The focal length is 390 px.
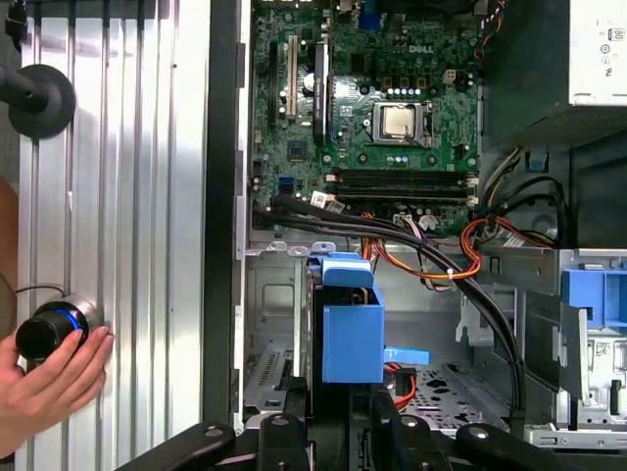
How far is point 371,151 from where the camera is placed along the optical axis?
41.9 cm

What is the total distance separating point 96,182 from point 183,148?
0.107m

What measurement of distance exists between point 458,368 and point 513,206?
7.42 inches

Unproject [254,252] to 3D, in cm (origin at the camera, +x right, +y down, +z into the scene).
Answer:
(-4.3, 0.9, 27.9)

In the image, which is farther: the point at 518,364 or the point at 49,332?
the point at 49,332

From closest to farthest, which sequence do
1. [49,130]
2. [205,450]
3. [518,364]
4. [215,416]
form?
[205,450] → [215,416] → [518,364] → [49,130]

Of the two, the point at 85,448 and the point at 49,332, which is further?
the point at 85,448

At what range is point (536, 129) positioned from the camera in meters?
0.335

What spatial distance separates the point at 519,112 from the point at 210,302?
0.313m

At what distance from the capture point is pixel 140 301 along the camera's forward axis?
1.442 ft

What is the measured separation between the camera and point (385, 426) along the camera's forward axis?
0.110 m

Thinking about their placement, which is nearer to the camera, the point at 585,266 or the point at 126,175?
the point at 585,266

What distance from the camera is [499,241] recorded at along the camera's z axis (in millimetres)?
384

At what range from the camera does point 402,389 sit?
11.54 inches

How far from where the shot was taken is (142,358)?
1.444 ft

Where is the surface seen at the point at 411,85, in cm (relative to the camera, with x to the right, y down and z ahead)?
(10.6, -16.7, 41.8)

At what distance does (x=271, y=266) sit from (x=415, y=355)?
8.45 inches

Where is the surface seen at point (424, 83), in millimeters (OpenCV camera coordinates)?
(118, -167, 411)

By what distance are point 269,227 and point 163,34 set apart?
25.6cm

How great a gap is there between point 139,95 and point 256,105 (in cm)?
14.0

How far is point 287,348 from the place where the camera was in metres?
0.431

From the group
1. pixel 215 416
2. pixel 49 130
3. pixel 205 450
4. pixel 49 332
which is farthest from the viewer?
pixel 49 130

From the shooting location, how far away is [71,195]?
0.442 meters
